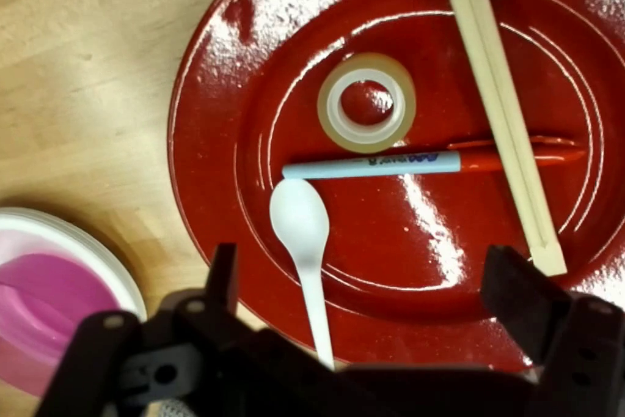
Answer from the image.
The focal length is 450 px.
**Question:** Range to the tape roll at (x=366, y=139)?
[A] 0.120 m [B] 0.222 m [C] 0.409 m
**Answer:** B

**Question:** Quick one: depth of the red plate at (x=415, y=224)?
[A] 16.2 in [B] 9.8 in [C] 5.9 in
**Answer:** B

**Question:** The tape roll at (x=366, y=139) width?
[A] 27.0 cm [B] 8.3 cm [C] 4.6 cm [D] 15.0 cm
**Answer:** C

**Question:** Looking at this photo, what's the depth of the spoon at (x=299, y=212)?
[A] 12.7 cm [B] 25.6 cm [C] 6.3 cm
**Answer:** B

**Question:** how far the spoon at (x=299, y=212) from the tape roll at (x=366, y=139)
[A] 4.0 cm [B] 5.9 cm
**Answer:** B

